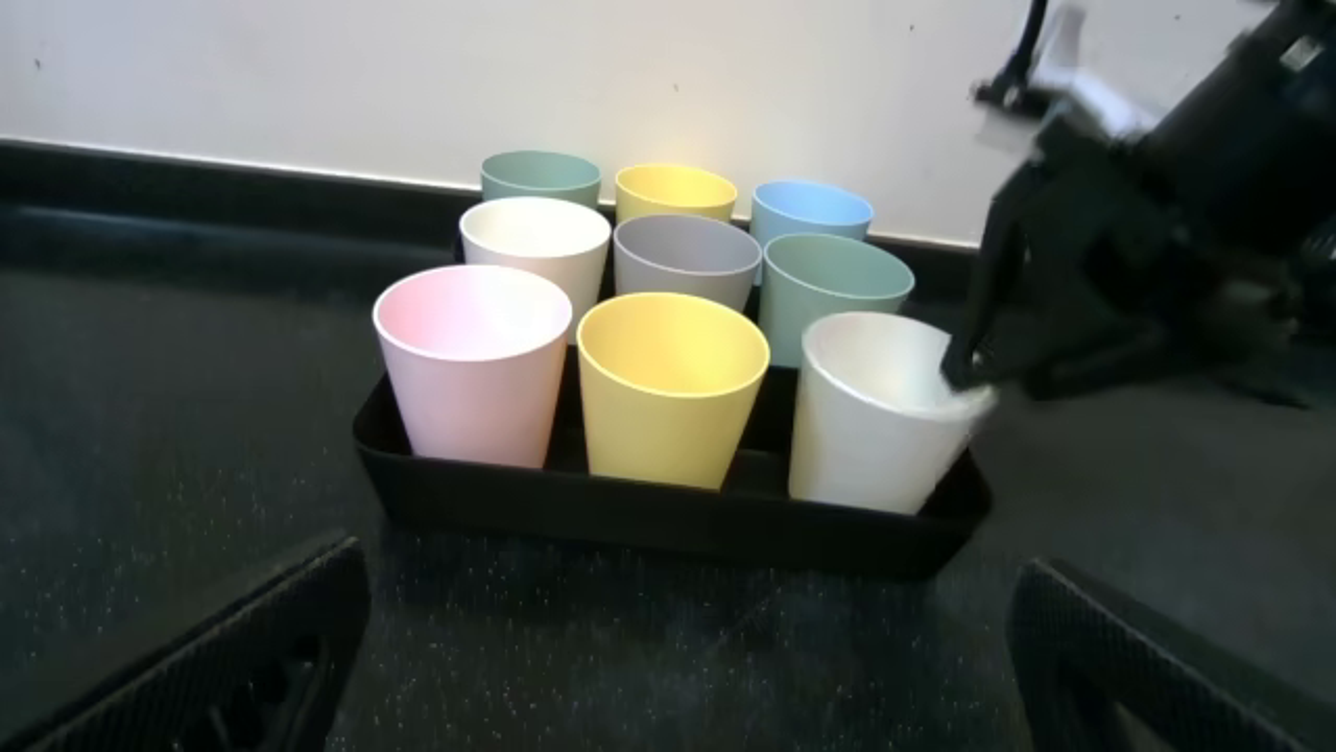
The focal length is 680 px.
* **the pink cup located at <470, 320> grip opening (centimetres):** 6.7
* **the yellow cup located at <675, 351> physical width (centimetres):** 6.8
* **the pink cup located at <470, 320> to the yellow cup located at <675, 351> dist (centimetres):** 9.2
